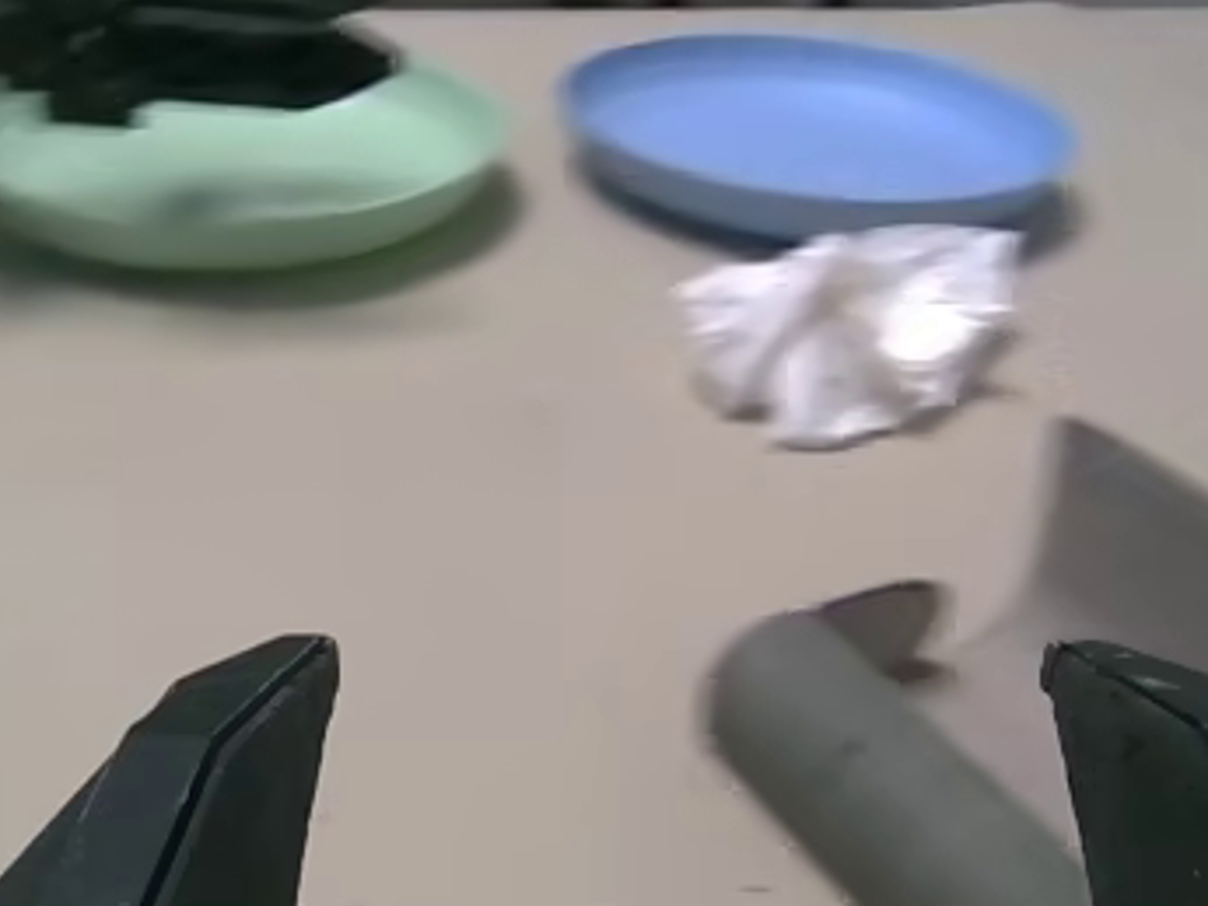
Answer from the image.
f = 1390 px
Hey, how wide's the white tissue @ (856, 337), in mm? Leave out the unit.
53
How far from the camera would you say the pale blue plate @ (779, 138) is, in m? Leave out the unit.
0.540
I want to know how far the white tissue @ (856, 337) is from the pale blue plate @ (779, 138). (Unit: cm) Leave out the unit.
20.8
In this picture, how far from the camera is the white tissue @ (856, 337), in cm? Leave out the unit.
36.1
